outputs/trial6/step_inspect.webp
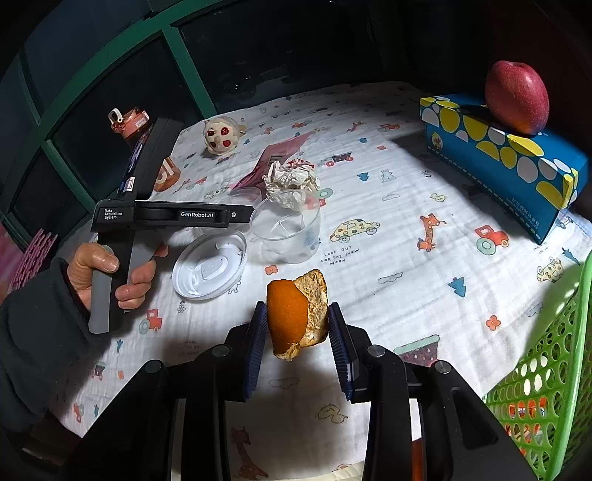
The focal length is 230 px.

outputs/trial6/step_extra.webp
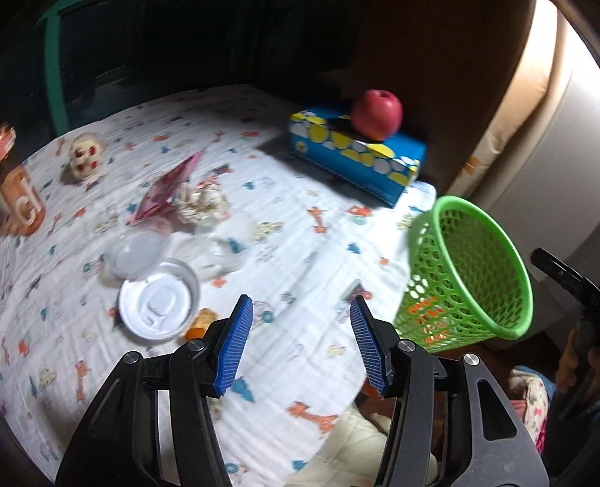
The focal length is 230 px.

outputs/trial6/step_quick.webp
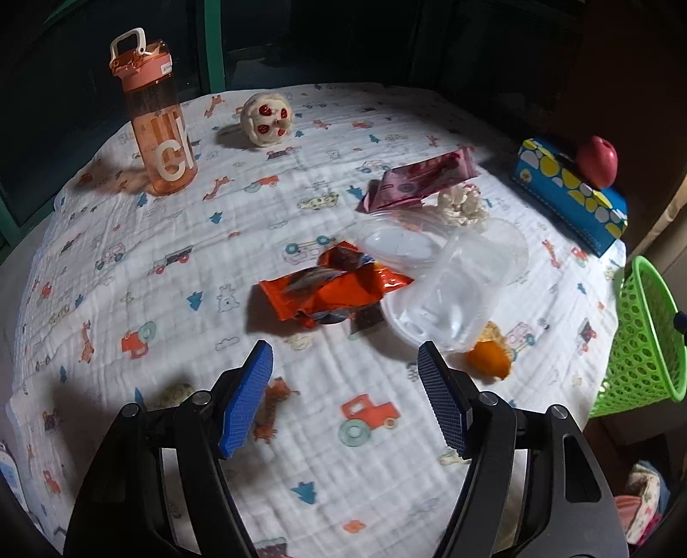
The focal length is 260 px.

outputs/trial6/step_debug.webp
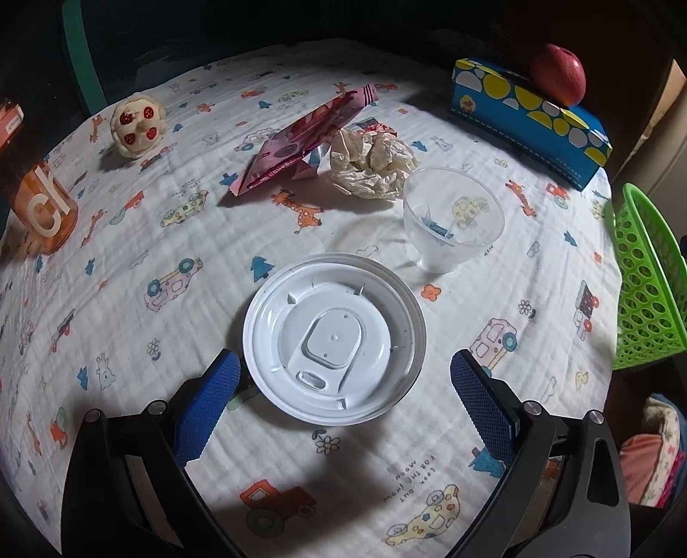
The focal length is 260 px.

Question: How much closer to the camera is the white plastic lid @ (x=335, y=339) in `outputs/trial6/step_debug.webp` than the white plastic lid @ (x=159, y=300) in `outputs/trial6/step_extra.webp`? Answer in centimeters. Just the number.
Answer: 6.5

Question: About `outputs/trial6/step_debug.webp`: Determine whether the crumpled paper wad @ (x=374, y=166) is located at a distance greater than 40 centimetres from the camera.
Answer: No.

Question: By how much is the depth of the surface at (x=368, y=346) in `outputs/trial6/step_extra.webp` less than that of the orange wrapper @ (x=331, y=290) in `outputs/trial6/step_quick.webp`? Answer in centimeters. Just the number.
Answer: 10.4

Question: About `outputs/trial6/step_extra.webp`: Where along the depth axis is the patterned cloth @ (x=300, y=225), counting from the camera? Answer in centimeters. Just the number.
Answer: 31.1

